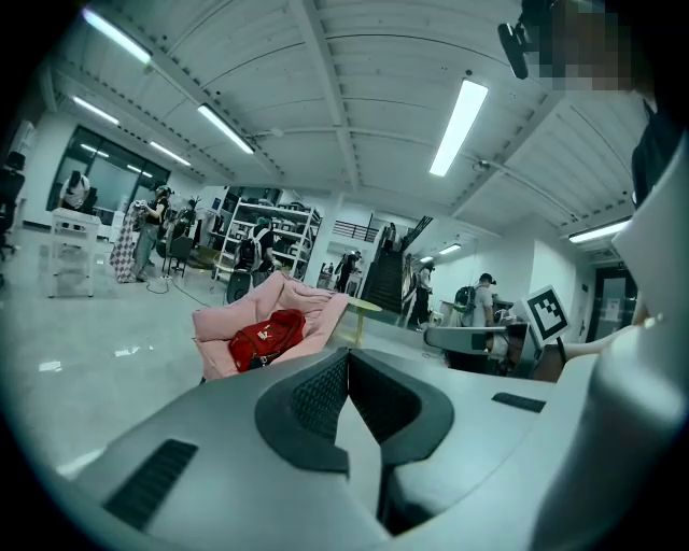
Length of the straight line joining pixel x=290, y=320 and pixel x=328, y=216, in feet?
9.4 ft

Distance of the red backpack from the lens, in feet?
2.6 ft

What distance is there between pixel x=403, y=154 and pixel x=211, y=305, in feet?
12.1 ft

